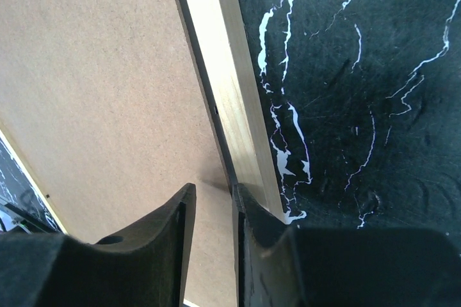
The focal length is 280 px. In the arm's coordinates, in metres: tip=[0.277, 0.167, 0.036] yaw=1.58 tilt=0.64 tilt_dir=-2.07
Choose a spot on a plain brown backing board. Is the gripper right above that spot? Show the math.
Plain brown backing board: at (79, 67)
Going straight down, the gripper lands at: (227, 173)
Gap right in the image ≈ -0.118 m
Gap up in the image ≈ 0.044 m
Image right, in the arm's axes = (cos(yaw), sin(yaw)) = (cos(1.58), sin(1.58)) = (-0.009, 1.000)
Image up, in the arm's axes = (-sin(yaw), cos(yaw)) = (-1.000, -0.009)
Move = gap right · image right + gap up · image up = -0.118 · (-0.009, 1.000) + 0.044 · (-1.000, -0.009) = (-0.043, -0.118) m
Goal = tip + move = (0.277, 0.167) + (-0.043, -0.118) = (0.234, 0.049) m
Length of the move = √((-0.043)² + (-0.118)²) = 0.126 m
Lined up (within 0.02 m)? 0.126 ≥ 0.02, so no
